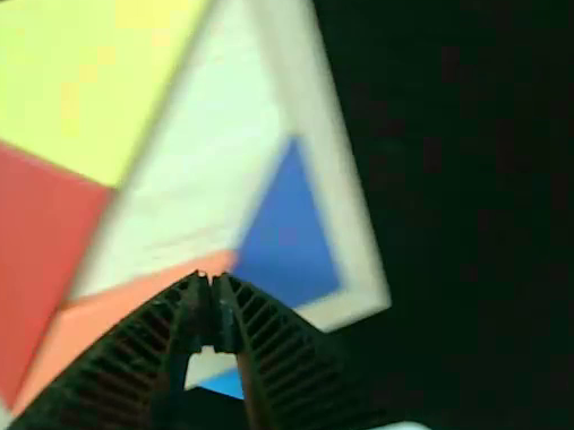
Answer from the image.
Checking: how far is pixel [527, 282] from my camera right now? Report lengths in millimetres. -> 177mm
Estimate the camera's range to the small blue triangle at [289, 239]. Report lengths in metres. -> 0.154m
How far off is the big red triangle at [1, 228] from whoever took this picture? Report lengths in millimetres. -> 135mm
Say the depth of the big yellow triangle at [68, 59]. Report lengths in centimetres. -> 13.0cm
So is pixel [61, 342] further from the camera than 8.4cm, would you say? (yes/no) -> yes
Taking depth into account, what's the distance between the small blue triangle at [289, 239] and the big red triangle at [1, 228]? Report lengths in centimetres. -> 8.0cm
